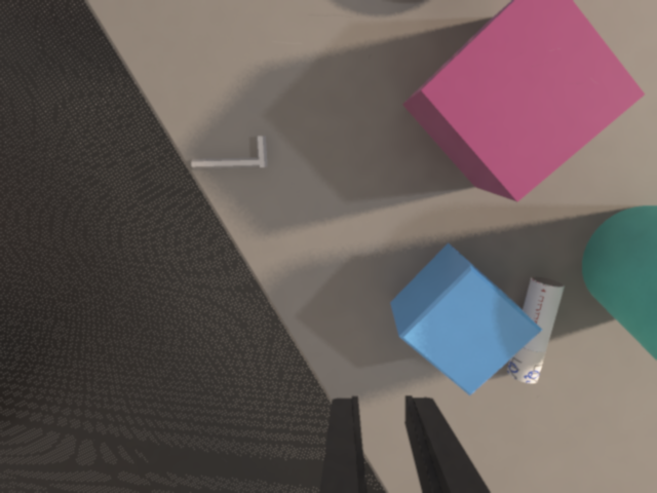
| sensor-to-cube at <461, 320> distance | 0.170 metres. |
| sensor-to-spot at <12, 281> distance | 1.243 metres. |
| sensor-to-battery at <544, 314> distance | 0.195 metres. |
| sensor-to-spot at <13, 34> distance | 1.079 metres. |
| sensor-to-hex key at <236, 161> distance | 0.195 metres. |
| sensor-to-spot at <390, 164> distance | 0.196 metres. |
